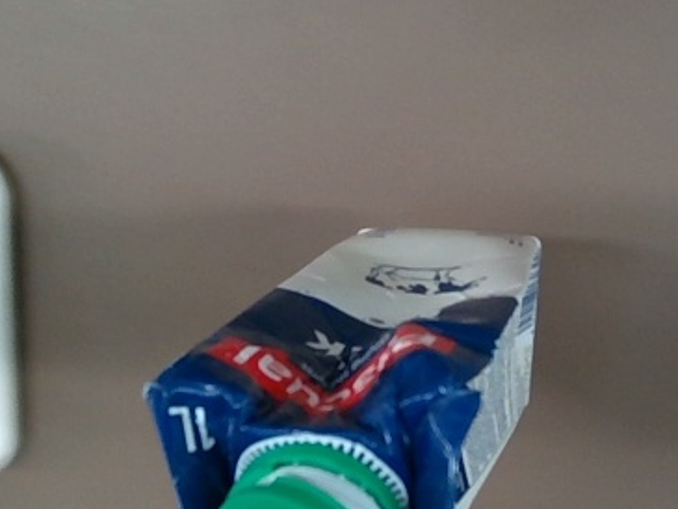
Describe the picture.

A blue and white one-litre carton with a green cap and a cow drawing is seen against a plain brownish surface, with a pale rounded edge at the far left.

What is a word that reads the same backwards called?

It is called a palindrome.

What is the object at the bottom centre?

A milk carton

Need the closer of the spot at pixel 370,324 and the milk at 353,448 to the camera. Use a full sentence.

Of the spot at pixel 370,324 and the milk at 353,448, the one in front from the camera's view is the milk at 353,448.

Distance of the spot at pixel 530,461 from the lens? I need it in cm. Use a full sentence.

The distance from the camera to the spot at pixel 530,461 is 43 centimeters.

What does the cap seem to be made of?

Green plastic

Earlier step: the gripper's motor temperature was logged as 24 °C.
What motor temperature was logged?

The logged motor temperature was 24 °C.

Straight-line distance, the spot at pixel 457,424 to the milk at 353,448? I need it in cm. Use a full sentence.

Going straight from the spot at pixel 457,424 to the milk at 353,448 covers 2 centimeters.

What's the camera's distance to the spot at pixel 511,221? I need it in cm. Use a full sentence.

As far as I can tell, the spot at pixel 511,221 is 39 centimeters from the camera.

